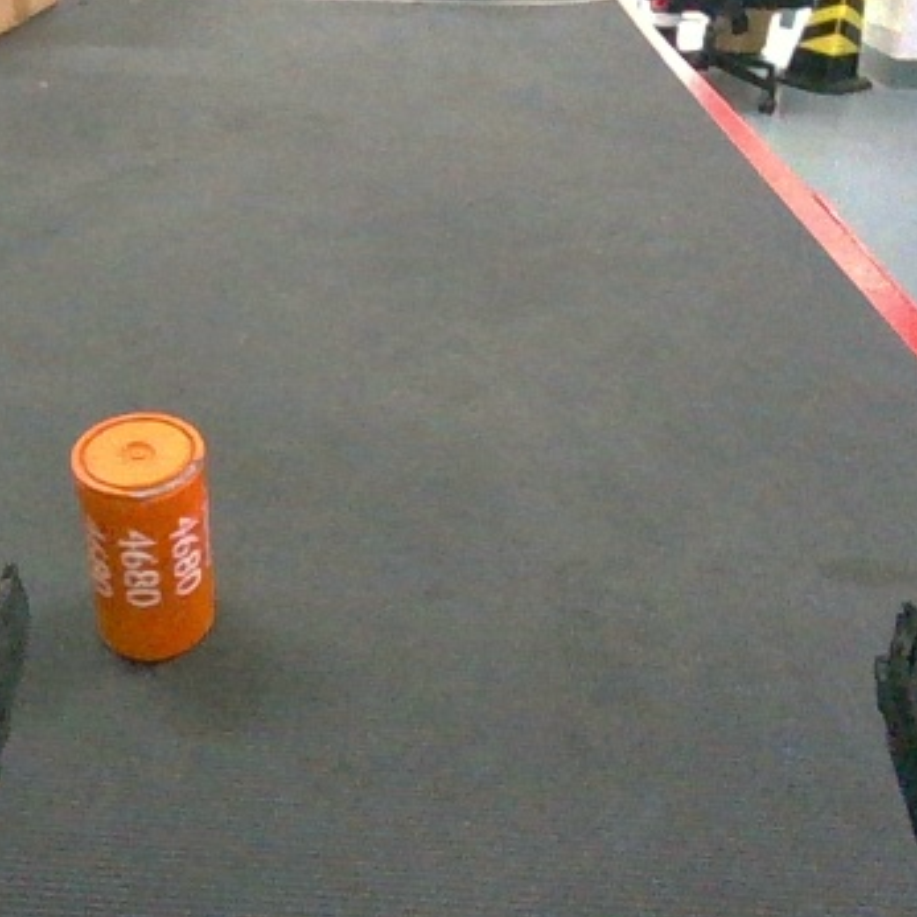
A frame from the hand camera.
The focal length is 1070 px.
**I'm curious how wide the orange cap is. (in inches) Answer in JSON.**
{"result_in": 1.7}

**Report the longest visible dimension of the orange cap. (in inches) Answer in JSON.**
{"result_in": 3.6}

**how far away is the orange cap from the camera in this shot
(in inches) Answer in JSON.**
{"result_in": 14.1}

